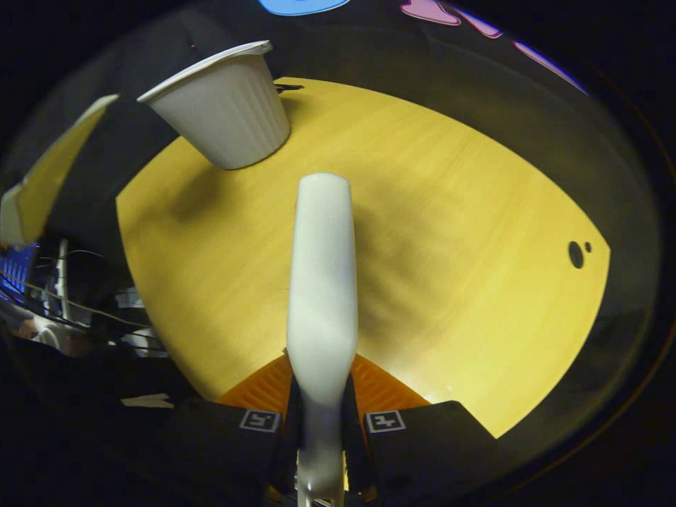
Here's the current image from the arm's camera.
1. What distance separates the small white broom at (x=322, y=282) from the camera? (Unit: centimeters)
Around 9.8 cm.
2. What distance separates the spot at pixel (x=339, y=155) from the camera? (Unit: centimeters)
Around 28.9 cm.
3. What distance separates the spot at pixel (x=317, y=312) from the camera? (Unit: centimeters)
Around 9.3 cm.
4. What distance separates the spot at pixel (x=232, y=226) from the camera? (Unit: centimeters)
Around 27.2 cm.
